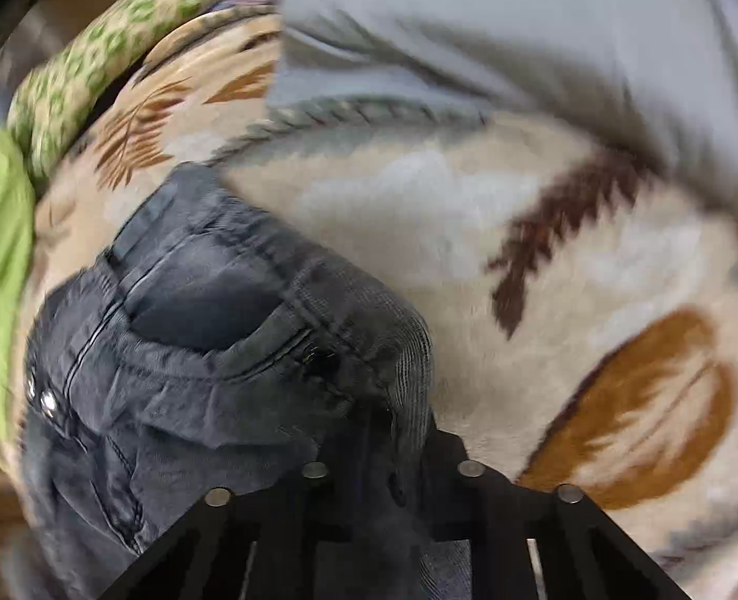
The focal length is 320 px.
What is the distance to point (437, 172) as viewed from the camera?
0.150 metres

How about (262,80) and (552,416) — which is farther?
(262,80)

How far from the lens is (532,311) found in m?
0.124

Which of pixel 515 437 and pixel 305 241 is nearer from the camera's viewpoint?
pixel 515 437

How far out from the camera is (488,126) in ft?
0.494

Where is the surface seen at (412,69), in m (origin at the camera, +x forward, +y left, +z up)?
(0.146, -0.021, 0.130)

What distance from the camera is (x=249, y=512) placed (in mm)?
59

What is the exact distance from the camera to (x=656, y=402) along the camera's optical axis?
0.100 meters

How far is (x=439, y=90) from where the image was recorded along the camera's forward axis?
149 millimetres

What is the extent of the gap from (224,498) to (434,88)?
0.200 metres

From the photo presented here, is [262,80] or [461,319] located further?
[262,80]

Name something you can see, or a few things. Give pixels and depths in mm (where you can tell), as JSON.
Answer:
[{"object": "leaf-patterned blanket", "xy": [595, 281], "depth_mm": 121}, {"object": "green-patterned cover", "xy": [99, 56]}]

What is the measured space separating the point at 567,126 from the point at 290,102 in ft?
0.544

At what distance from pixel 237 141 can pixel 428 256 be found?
0.154 m

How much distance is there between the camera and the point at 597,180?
13.3 cm

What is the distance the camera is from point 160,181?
193mm

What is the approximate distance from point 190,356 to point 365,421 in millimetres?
91

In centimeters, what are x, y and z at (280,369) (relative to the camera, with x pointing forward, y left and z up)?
(12.4, 3.6, -2.7)
